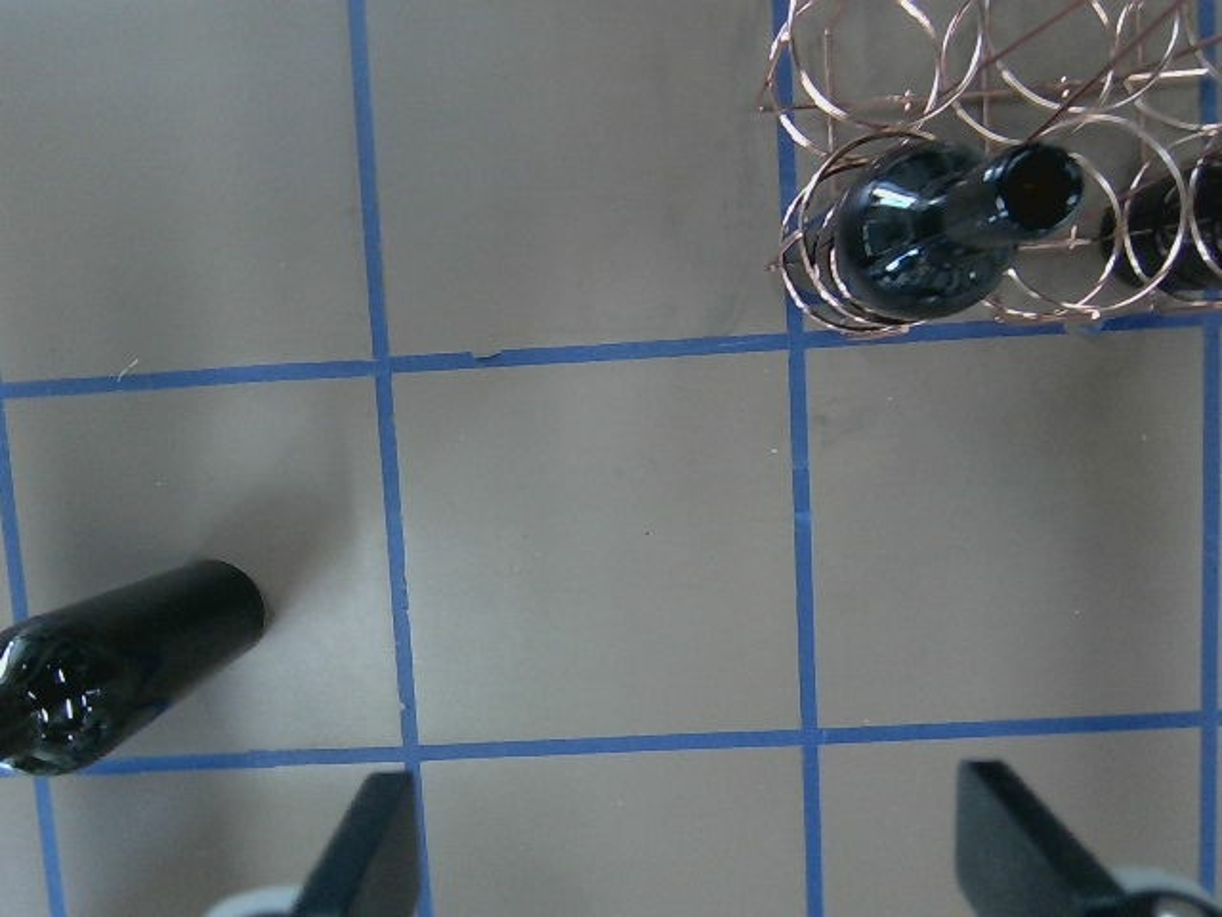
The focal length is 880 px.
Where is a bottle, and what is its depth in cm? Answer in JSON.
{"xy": [96, 667], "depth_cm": 38.8}
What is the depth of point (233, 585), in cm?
51.7
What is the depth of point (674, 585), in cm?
53.1
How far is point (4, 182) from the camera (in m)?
0.52
